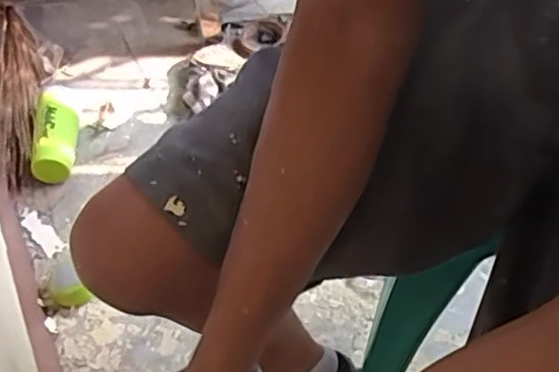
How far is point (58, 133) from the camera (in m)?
1.060
